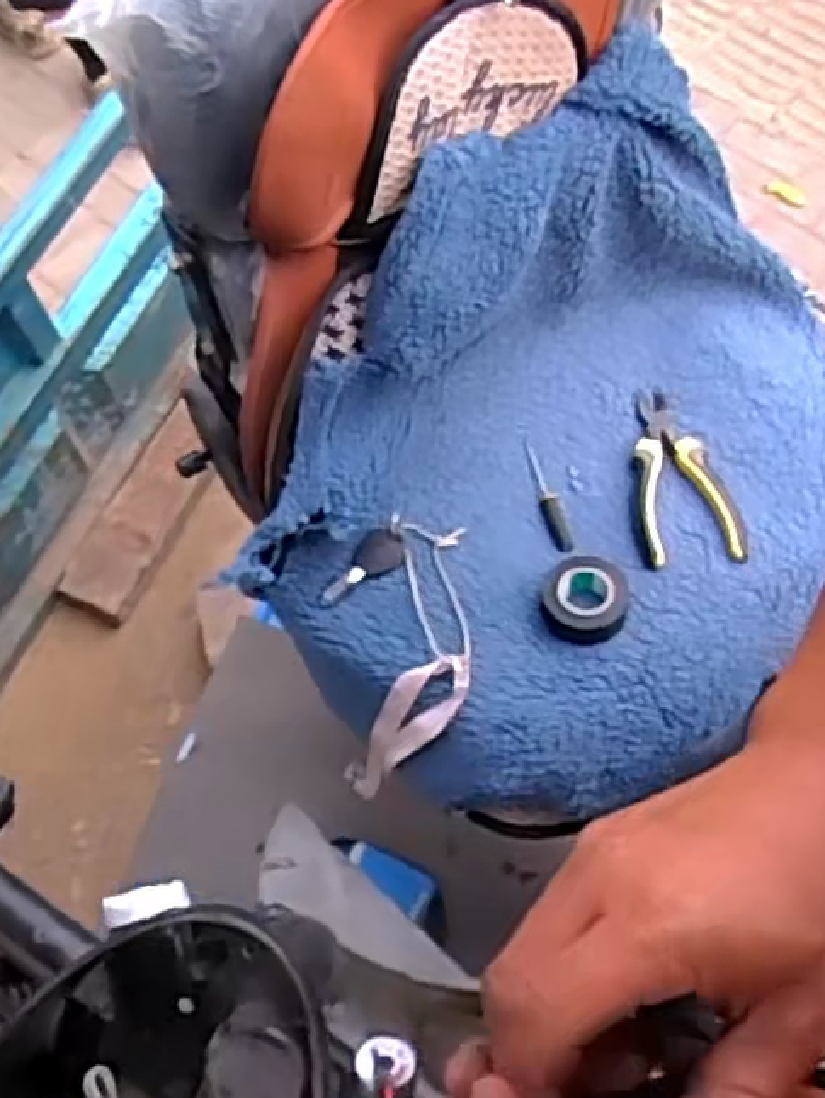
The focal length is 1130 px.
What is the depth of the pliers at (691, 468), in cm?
86.2
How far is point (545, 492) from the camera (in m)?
0.862
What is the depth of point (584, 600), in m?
0.788
